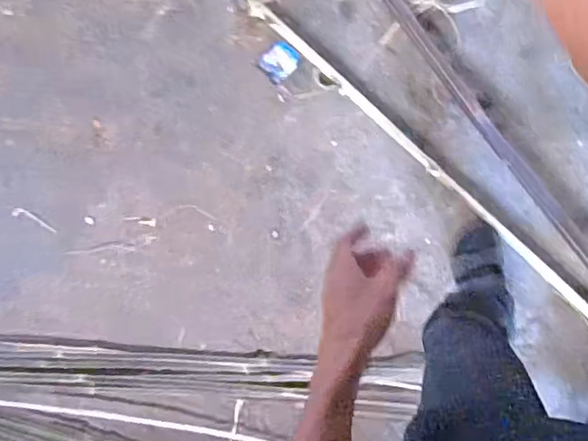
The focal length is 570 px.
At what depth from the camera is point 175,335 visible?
1.327 m

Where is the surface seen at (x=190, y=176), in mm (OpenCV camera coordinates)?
(-227, -104, 1307)

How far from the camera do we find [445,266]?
113.0 cm

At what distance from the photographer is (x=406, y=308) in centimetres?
118.6

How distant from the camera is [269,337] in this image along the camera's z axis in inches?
48.90

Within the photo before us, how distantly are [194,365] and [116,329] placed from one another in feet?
0.650

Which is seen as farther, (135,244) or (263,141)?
(135,244)

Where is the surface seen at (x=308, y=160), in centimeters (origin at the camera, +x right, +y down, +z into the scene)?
(3.5, -12.9, 119.9)

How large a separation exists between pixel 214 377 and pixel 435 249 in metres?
0.562

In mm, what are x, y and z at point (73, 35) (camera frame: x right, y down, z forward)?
(-500, -428, 1328)

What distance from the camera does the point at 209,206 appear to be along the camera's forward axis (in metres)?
1.293

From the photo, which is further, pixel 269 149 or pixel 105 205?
pixel 105 205

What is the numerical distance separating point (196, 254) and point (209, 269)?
4.8cm

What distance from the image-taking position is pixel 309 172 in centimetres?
120.2

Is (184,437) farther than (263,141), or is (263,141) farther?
(184,437)

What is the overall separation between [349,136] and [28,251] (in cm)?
80.2

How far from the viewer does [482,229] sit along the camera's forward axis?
108.7 centimetres

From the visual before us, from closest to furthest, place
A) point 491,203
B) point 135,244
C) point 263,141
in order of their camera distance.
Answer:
point 491,203 < point 263,141 < point 135,244

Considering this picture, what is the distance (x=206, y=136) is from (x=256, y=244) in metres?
0.265

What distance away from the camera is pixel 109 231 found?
1360 millimetres

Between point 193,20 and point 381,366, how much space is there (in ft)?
2.747

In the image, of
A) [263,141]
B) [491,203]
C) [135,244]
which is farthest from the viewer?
[135,244]

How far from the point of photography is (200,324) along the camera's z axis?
1304 millimetres
